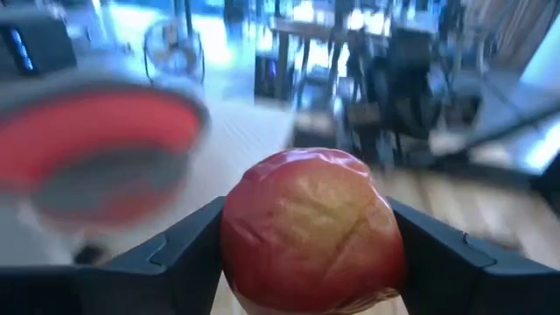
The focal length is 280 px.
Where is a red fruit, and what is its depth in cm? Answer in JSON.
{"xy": [313, 250], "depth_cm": 7.4}
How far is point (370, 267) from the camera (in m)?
0.075
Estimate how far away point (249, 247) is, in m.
0.078
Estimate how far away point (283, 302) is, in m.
0.073
